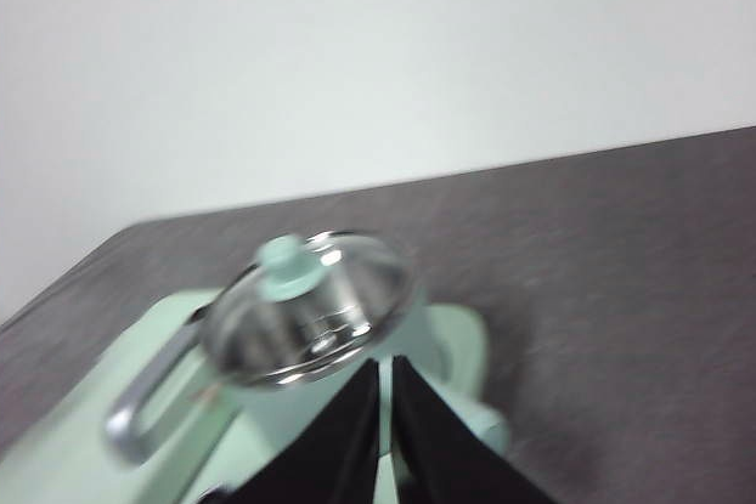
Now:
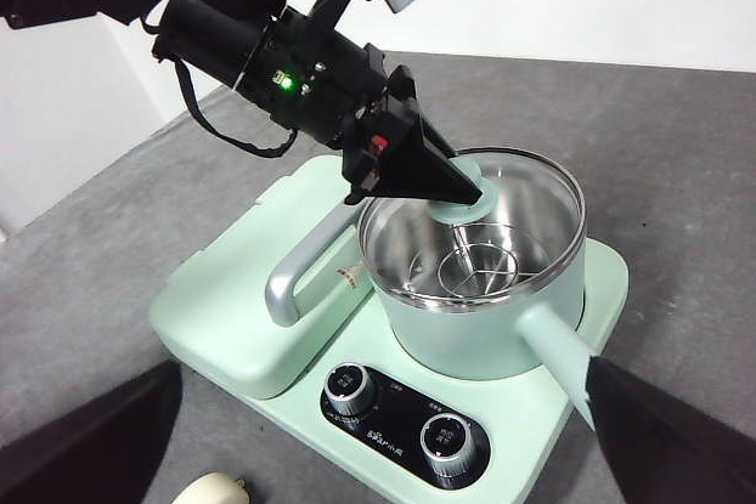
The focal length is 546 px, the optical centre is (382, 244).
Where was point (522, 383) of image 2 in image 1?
hidden
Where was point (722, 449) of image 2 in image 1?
on the gripper
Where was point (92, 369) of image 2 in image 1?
out of view
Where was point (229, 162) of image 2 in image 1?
[75, 340]
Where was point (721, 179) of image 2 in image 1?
[544, 240]
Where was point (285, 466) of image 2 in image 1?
out of view
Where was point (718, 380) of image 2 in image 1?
[592, 405]
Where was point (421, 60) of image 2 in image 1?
[265, 207]
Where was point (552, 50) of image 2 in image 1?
[383, 176]
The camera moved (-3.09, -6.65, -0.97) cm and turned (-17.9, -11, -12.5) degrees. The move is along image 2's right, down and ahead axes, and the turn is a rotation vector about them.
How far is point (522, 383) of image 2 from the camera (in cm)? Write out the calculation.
Match in image 1: hidden, so can't triangulate
Depth by eye ≈ 37.8 cm
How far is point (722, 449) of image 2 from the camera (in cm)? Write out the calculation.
Match in image 1: it moves with the camera, so can't triangulate
Depth by eye ≈ 8.2 cm
